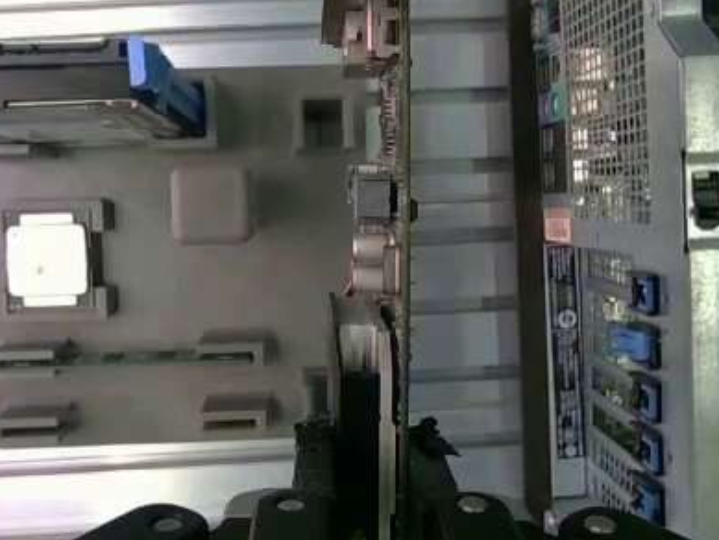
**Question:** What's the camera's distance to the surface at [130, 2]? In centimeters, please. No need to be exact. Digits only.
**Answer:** 40

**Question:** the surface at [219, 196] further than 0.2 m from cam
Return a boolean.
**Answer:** true

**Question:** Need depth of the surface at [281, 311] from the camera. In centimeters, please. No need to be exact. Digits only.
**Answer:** 41

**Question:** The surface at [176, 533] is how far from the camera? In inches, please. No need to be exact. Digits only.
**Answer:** 4

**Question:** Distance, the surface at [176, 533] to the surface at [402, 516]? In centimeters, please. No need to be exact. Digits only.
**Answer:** 6

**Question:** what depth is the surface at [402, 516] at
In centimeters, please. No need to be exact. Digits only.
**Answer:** 15

